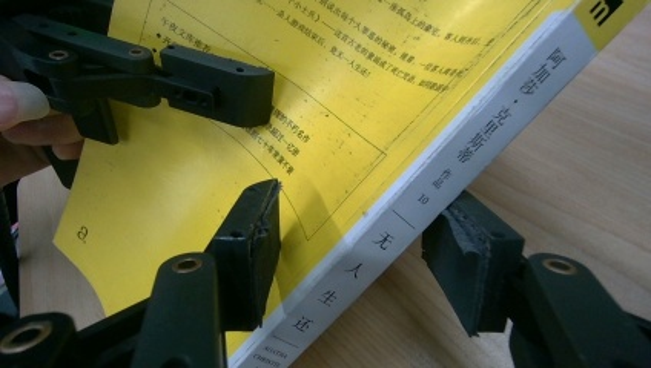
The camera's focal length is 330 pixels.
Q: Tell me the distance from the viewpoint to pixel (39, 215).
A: ~278 mm.
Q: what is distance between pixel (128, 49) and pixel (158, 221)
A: ~85 mm.
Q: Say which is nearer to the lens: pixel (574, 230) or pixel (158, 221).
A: Pixel (574, 230).
